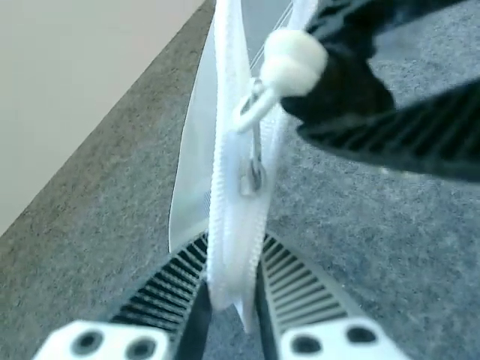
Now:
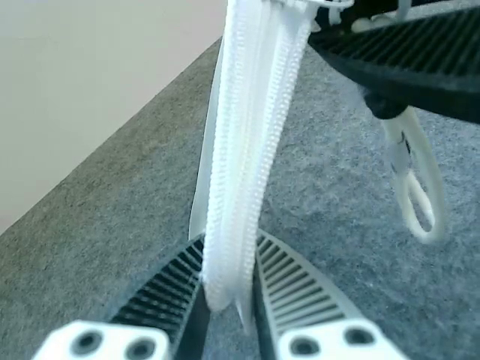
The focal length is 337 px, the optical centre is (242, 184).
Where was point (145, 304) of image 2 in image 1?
on the gripper
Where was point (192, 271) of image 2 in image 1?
on the gripper
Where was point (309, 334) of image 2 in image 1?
on the gripper
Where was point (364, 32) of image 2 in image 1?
moved
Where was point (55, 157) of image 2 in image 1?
[15, 186]
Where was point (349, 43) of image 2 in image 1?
moved
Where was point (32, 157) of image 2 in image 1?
out of view
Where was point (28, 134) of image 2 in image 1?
out of view
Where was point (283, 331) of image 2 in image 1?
on the gripper
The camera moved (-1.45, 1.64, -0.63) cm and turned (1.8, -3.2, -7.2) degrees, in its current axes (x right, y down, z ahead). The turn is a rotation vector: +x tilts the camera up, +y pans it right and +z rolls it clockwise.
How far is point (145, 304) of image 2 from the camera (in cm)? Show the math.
Match in image 1: it moves with the camera, so can't triangulate
Depth by eye ≈ 9.5 cm
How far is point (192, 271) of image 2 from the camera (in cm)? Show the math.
Match in image 1: it moves with the camera, so can't triangulate
Depth by eye ≈ 11.2 cm
